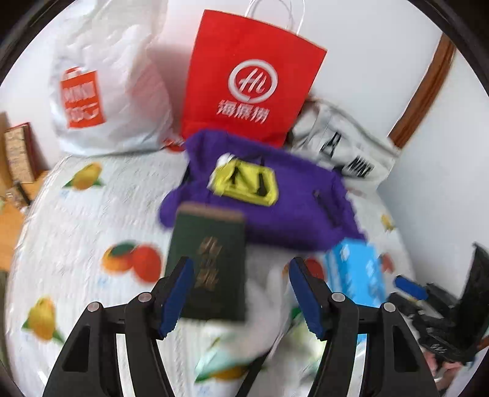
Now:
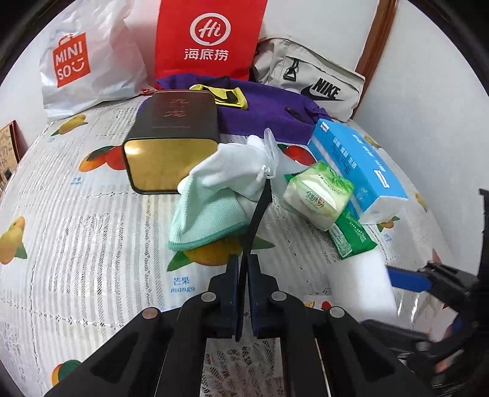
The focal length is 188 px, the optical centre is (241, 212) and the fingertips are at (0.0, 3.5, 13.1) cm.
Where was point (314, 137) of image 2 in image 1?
[333, 253]
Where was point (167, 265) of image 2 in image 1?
[193, 381]
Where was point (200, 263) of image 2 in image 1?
[217, 378]
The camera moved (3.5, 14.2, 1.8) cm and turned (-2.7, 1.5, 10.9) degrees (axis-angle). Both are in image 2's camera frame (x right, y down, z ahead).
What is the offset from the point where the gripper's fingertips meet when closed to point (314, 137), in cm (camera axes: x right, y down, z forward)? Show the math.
Match in image 1: (333, 253)
Lens distortion: too large to triangulate
Depth ≈ 25.9 cm
Right of the camera ≈ 11.4 cm
Down from the camera ≈ -11.5 cm
Offset = (right, down, depth) - fingertips = (11.4, -11.5, 25.9) - (0.0, 3.5, 13.1) = (11.4, -15.0, 12.8) cm
Is that point where the fingertips would close? no
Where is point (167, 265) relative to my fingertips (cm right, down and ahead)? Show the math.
Match in image 1: (193, 381)
Lens distortion: too large to triangulate
Depth ≈ 12.7 cm
Right of the camera ≈ -5.5 cm
Down from the camera ≈ 3.9 cm
Offset = (right, down, depth) - fingertips = (-5.5, 3.9, 12.7) - (0.0, 3.5, 13.1) = (-5.5, 0.4, -0.4) cm
Is that point where the fingertips would close? no
